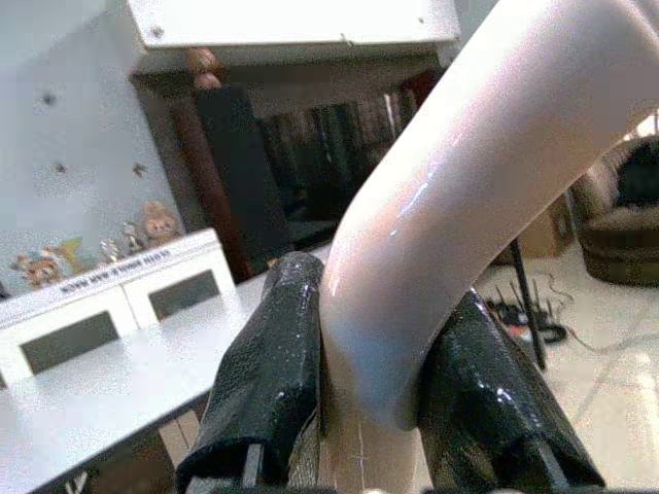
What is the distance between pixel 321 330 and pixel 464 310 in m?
0.02

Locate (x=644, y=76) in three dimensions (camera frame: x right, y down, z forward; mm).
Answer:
(54, -29, 71)

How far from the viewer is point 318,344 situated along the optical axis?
0.217 ft

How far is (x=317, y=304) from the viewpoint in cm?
7.5

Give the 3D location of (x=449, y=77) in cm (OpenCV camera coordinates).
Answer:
(1.8, -2.5, 6.3)

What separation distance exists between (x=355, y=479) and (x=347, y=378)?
2.7 centimetres

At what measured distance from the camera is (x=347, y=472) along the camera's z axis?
7.9 cm

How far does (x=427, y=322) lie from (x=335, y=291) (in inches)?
0.58

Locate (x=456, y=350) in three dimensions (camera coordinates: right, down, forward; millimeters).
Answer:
(19, 16, 62)

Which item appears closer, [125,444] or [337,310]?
[337,310]

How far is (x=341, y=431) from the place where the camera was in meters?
0.07

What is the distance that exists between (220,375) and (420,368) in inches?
1.22

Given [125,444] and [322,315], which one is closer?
[322,315]

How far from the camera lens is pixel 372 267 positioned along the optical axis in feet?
0.20

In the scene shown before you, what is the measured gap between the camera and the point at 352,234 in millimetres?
65

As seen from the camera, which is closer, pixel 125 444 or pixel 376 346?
pixel 376 346

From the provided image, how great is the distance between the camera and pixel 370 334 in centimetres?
6.3

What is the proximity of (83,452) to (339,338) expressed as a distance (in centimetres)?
77.8

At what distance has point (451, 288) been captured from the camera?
0.200 ft

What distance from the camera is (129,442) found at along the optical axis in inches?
25.83
